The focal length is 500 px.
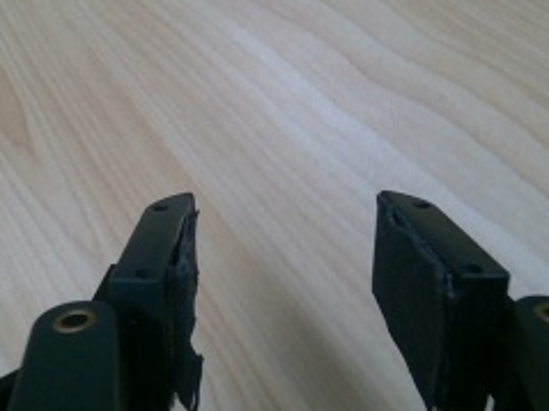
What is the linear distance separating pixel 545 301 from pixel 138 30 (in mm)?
169

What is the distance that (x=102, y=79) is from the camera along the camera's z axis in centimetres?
18.1

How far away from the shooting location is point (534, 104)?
16.5 centimetres

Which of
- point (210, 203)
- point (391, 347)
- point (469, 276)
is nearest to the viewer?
point (469, 276)

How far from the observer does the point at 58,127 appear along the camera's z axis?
173mm

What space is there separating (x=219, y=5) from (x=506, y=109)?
110mm

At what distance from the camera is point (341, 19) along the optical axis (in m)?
0.18

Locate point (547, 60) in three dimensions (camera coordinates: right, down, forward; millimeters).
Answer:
(91, -49, 171)

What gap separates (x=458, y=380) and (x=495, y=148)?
4.11 inches

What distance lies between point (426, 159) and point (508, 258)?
0.123 ft

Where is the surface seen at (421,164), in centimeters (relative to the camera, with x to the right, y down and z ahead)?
(4.6, -1.3, 15.8)

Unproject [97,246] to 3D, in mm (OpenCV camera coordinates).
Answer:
(-55, 13, 153)

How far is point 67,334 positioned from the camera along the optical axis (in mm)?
63

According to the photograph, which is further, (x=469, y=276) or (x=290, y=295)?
(x=290, y=295)

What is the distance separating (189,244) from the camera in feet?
0.30

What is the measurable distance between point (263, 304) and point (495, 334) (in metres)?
0.08

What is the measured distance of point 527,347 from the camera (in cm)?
6.4

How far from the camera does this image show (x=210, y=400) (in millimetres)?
133

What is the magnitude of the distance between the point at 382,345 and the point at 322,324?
0.055 ft

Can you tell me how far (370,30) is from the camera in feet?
0.60

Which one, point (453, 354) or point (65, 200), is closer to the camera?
point (453, 354)

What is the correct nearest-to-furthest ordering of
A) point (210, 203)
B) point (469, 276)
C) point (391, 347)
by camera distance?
point (469, 276), point (391, 347), point (210, 203)
